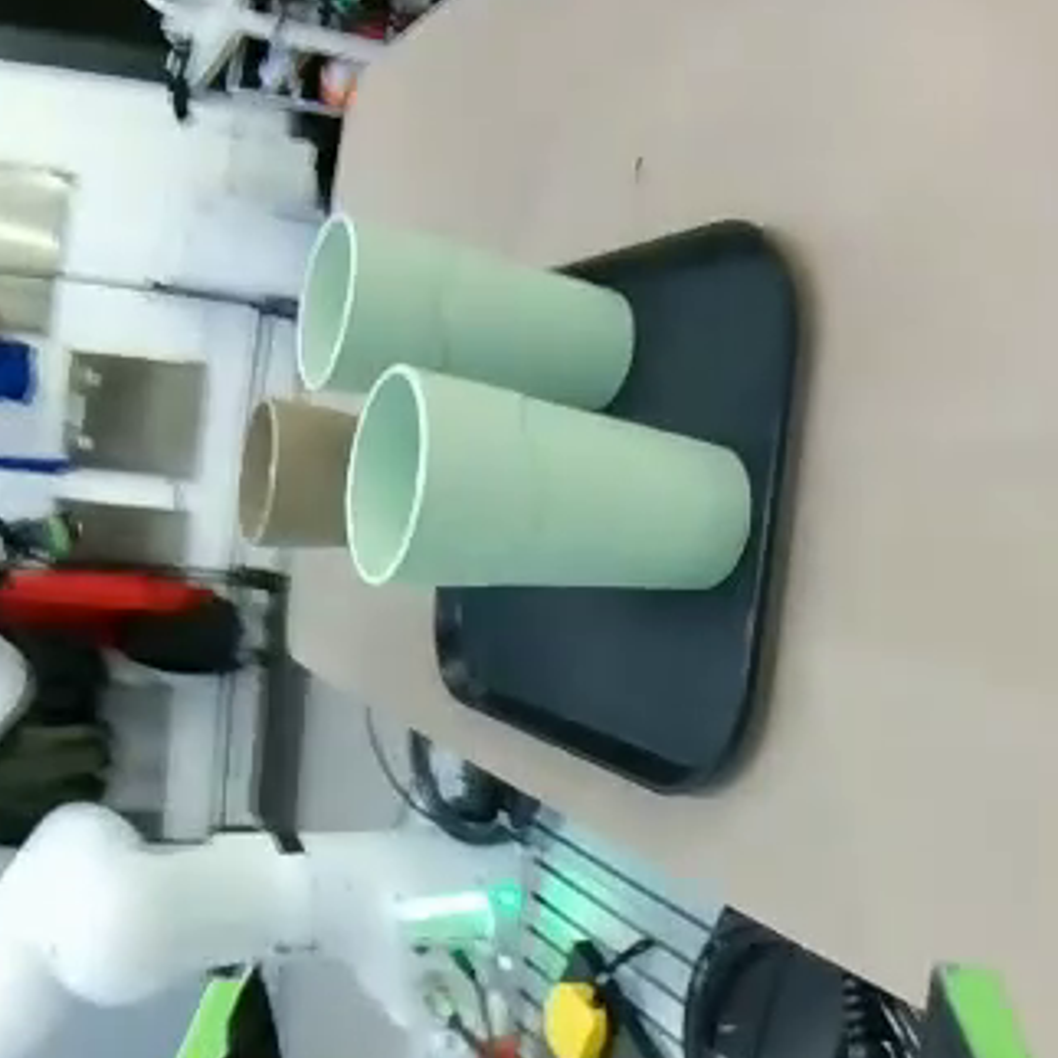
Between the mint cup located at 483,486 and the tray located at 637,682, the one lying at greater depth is the tray.
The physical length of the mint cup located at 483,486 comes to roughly one hundred seventy-one millimetres.
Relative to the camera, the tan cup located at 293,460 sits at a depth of six hundred thirteen millimetres.
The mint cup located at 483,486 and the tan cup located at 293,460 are two hundred eighteen millimetres apart.
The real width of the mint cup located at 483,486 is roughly seventy-two millimetres.
